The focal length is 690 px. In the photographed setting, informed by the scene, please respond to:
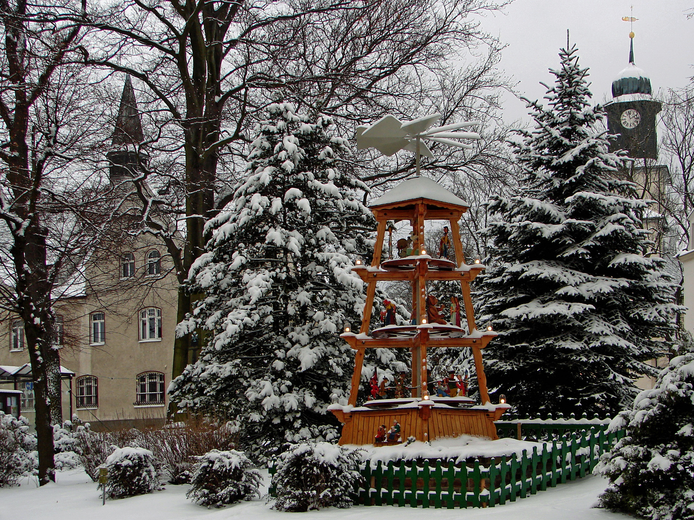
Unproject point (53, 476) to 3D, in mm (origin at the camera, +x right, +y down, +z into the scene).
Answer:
(-6239, 4612, 14599)

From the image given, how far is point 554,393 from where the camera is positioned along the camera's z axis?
51.5 ft

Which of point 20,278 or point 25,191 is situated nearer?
point 25,191

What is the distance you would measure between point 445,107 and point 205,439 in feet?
39.8

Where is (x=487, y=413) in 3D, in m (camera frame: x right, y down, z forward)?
(2.30, 2.52, 11.27)

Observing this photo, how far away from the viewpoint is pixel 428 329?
11.0m

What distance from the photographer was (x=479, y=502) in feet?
30.8

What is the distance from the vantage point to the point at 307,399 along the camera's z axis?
44.5ft

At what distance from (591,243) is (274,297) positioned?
7.13m

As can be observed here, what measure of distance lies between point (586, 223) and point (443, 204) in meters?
5.27

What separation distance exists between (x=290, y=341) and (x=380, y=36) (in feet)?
29.3

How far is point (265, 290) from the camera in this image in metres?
13.7

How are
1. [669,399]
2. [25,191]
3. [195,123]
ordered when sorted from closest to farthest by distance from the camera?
[669,399], [25,191], [195,123]

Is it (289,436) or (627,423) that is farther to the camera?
(289,436)

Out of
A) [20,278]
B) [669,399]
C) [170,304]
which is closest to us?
[669,399]

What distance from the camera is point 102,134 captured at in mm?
16429

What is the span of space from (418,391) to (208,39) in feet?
42.3

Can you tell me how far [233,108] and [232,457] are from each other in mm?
12228

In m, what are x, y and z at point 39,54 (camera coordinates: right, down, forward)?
(-6.94, -4.65, 15.50)

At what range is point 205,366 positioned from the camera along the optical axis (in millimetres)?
14745

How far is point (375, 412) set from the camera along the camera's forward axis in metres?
11.0

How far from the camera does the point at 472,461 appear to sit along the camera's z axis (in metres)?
10.2

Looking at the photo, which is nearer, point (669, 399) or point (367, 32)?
point (669, 399)
